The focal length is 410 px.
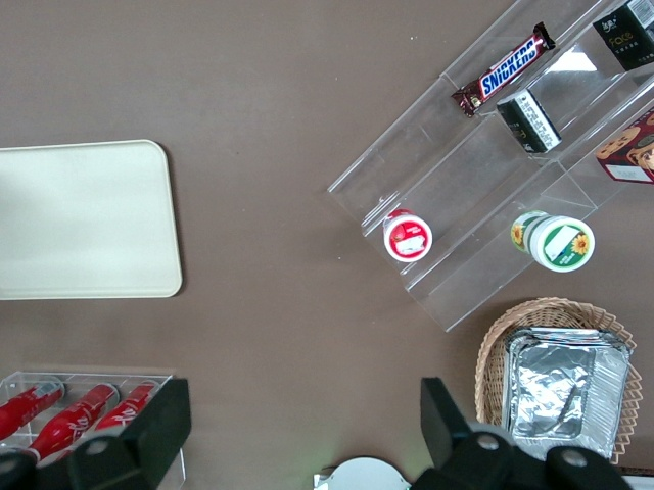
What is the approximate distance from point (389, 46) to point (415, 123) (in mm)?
106

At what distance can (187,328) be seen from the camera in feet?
2.185

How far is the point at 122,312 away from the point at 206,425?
0.791 feet

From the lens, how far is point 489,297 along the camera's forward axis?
60.0cm

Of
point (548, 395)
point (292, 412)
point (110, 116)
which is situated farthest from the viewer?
point (292, 412)

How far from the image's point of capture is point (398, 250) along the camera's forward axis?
429 mm

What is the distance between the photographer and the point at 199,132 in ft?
1.946

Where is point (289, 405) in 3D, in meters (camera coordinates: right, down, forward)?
(-0.073, 0.275, 0.680)

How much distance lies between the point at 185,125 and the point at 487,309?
53.0cm

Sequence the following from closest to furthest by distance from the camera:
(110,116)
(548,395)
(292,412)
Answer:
(548,395) → (110,116) → (292,412)

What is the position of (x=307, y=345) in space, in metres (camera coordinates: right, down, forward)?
(-0.042, 0.167, 0.653)

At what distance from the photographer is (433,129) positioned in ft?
1.858

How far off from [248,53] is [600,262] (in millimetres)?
583

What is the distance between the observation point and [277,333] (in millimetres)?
653

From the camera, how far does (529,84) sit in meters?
0.487

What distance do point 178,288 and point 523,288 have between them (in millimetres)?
535

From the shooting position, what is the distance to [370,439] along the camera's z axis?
0.680 metres

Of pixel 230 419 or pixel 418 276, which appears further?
pixel 230 419

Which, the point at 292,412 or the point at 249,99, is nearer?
the point at 249,99

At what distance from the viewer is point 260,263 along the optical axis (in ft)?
2.066

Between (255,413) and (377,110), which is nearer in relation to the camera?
(377,110)

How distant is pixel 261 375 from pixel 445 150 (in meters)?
0.458

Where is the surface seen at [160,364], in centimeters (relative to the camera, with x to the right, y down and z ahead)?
(-29.0, 20.8, 68.6)
